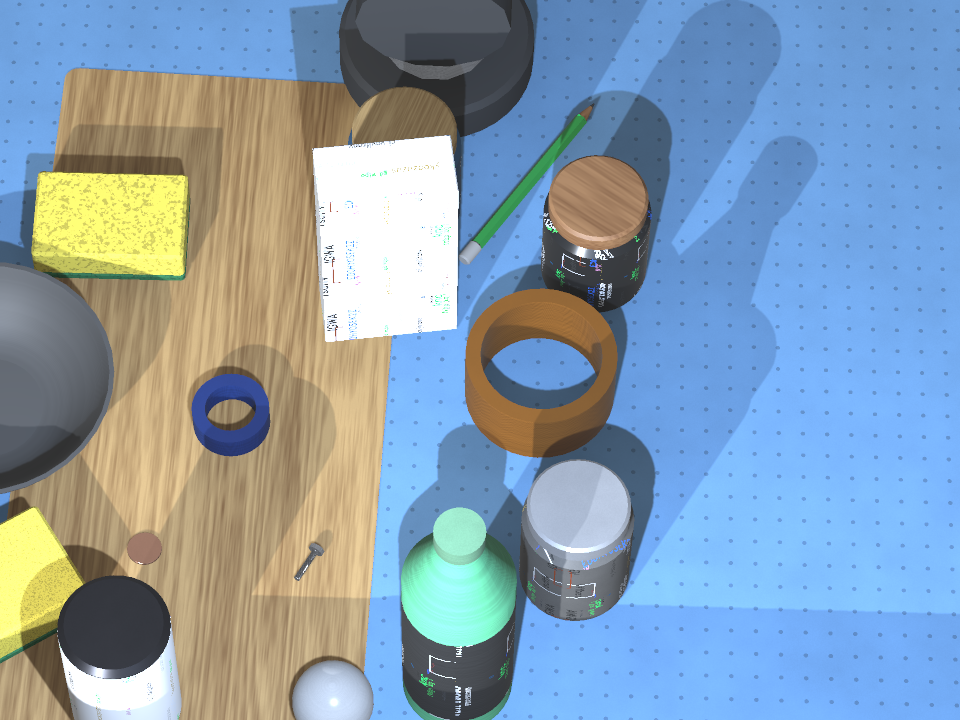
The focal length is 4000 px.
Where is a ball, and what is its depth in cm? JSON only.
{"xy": [333, 693], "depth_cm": 238.2}
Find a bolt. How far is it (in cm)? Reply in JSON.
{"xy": [306, 564], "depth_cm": 246.8}
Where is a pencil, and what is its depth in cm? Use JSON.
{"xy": [524, 187], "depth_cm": 259.6}
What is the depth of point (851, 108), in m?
2.637
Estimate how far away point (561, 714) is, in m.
2.431
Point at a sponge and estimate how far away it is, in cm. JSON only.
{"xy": [111, 225], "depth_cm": 255.3}
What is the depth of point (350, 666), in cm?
240.0
